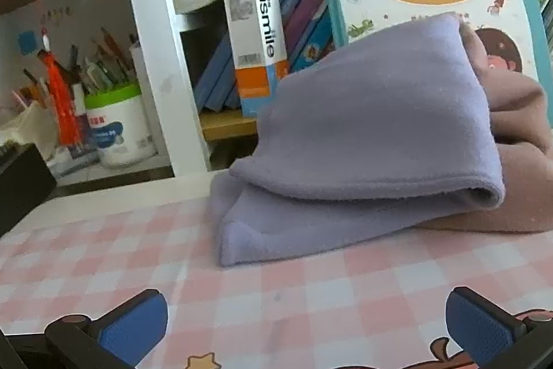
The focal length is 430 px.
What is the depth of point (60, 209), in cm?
43.6
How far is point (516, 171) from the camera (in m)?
0.264
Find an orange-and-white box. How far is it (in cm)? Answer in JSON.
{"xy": [254, 7], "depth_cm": 41.7}
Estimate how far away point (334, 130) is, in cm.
31.5
